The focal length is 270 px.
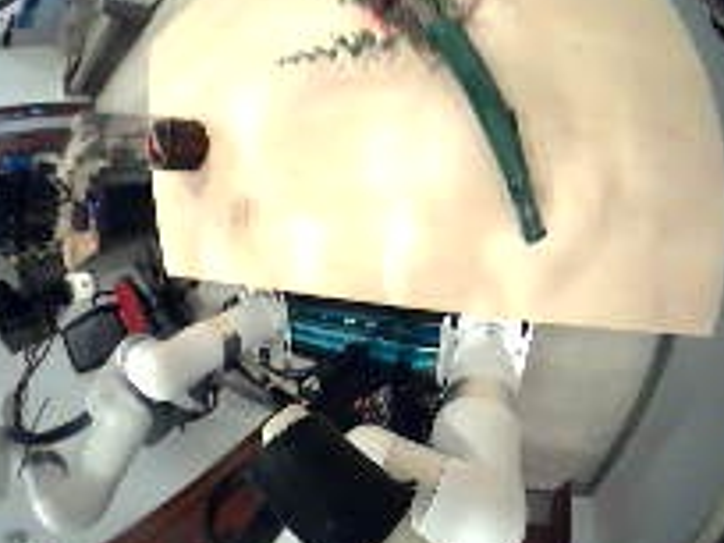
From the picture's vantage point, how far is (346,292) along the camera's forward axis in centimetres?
42.4

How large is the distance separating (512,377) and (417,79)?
1.253ft

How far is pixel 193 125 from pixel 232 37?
19.9 centimetres

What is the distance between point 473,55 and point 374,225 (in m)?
0.242

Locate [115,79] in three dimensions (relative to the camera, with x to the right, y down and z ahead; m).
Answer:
(-2.673, -2.254, 1.786)

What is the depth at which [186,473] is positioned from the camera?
110.5 centimetres

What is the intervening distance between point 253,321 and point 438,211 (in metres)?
0.402

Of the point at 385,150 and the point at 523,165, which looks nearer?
the point at 523,165

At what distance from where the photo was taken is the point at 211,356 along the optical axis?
41.0 cm

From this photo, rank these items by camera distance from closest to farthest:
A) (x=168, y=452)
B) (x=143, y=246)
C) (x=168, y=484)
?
(x=168, y=484) → (x=168, y=452) → (x=143, y=246)

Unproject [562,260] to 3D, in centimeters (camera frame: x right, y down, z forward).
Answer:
(23.8, -1.3, 28.0)

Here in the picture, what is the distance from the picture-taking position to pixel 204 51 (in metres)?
0.404

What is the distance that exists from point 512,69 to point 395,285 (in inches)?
12.37

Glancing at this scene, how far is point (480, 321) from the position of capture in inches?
14.98

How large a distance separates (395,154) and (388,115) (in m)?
0.052

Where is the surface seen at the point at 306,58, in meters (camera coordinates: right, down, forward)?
(-0.071, -0.324, 0.334)

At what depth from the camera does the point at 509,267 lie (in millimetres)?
312

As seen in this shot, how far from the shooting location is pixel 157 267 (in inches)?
83.16

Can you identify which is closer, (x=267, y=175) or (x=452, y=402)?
(x=452, y=402)

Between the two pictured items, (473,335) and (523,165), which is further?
(473,335)

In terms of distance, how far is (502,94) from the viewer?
257mm

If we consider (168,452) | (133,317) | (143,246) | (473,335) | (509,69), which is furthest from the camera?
(143,246)

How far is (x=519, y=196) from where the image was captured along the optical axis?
263 millimetres
